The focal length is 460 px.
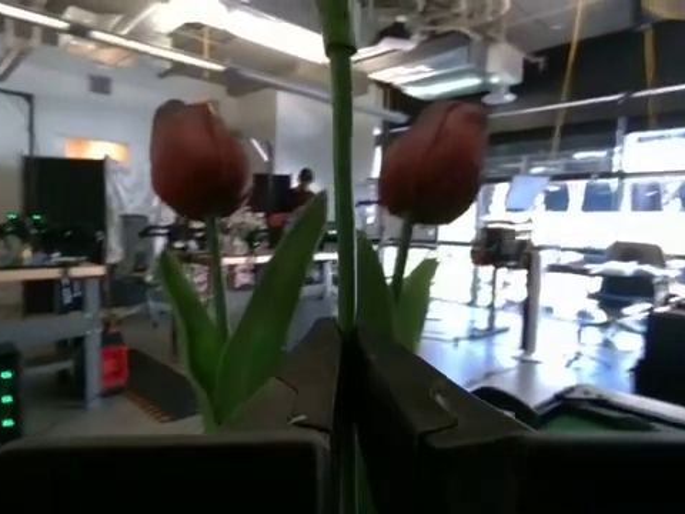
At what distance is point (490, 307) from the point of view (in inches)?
184.32

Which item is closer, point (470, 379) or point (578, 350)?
point (470, 379)

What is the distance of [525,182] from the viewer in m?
4.55

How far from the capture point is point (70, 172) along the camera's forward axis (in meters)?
3.59

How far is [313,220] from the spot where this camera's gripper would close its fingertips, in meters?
0.04

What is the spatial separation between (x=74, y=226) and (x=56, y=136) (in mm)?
1777

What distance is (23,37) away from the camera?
3617 mm

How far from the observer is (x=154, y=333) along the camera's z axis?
391.1 cm

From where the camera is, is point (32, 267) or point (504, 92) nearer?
point (32, 267)

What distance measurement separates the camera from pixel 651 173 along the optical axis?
398.9 centimetres

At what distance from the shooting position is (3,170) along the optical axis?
3.39 meters

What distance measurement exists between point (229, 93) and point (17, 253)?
114.23 inches

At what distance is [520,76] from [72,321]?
176.50 inches

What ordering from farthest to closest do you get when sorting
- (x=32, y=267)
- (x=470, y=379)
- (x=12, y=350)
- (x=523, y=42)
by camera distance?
(x=523, y=42), (x=470, y=379), (x=32, y=267), (x=12, y=350)

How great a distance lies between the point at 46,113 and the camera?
3.77 m

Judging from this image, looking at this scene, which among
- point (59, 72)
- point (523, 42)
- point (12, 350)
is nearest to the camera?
point (12, 350)

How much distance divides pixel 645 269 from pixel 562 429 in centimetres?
378.5

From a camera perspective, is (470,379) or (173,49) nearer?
(470,379)

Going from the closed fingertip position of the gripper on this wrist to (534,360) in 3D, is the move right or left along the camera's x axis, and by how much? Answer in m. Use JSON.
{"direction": "right", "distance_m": 1.544}

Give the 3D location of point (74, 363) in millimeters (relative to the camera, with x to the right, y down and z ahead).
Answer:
(-1502, 597, 2454)

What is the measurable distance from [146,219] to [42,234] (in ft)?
5.32

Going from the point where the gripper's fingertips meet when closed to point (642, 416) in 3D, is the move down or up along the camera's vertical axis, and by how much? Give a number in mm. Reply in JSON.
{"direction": "down", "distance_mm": 215}

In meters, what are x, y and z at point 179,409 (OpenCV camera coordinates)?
(-0.916, 0.849, 2.498)

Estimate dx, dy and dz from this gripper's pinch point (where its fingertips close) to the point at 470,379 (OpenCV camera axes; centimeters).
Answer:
(88.9, 84.2, 322.7)

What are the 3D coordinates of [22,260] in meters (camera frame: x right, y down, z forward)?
(-1.695, 0.018, 2.290)

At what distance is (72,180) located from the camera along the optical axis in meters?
3.59

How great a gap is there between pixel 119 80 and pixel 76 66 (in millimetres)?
367
